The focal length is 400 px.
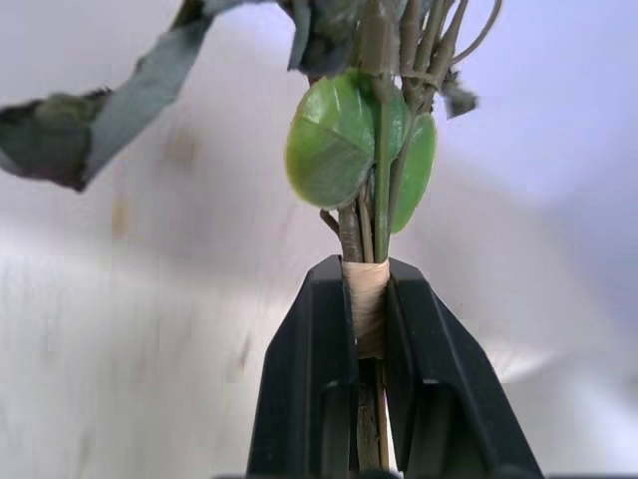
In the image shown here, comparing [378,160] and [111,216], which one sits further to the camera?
[111,216]

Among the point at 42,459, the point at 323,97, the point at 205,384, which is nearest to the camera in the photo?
the point at 323,97

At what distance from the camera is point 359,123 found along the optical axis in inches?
3.10

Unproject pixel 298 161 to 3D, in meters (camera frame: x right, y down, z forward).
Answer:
(-0.004, -0.016, 0.080)

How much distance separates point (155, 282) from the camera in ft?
0.766

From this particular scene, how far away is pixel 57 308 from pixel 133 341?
0.128ft

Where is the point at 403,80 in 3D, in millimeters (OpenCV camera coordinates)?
(17, -33, 81)

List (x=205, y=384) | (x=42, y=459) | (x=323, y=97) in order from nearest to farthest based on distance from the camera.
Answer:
(x=323, y=97) → (x=42, y=459) → (x=205, y=384)

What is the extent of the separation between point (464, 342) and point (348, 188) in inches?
1.46

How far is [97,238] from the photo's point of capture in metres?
0.228

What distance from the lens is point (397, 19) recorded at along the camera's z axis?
0.077 metres

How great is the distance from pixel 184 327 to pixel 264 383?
0.179 m

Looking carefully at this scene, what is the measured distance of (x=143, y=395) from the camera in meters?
0.191

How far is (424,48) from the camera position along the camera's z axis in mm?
82

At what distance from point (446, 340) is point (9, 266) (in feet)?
0.693

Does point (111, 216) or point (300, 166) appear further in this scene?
point (111, 216)

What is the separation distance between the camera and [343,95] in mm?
78

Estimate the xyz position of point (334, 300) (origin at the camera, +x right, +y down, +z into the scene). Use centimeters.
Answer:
(0.3, 1.1, 7.6)

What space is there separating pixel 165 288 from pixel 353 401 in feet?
0.646

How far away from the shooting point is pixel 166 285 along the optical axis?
237 mm

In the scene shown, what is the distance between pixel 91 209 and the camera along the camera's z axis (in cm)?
23.7

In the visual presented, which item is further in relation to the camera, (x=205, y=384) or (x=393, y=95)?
(x=205, y=384)

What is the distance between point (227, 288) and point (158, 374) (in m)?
0.077
